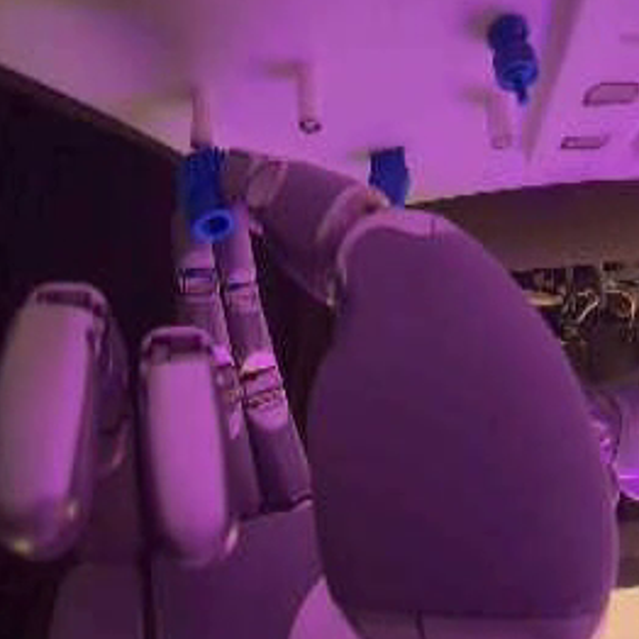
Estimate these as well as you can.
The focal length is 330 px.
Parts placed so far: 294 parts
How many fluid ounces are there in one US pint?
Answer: There are 16 US fluid ounces in one US pint.
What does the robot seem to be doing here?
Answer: It seems to be putting a small part onto a peg or taking it off.
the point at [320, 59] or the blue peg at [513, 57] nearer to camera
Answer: blue peg at [513, 57]
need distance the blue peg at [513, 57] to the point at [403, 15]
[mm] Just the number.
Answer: 34
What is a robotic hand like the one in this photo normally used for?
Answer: Grasping and handling objects
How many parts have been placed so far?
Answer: So far, 294 parts have been placed.
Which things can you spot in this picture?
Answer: Robotic hand, blue parts, pale pegs, light-coloured panel, some wires
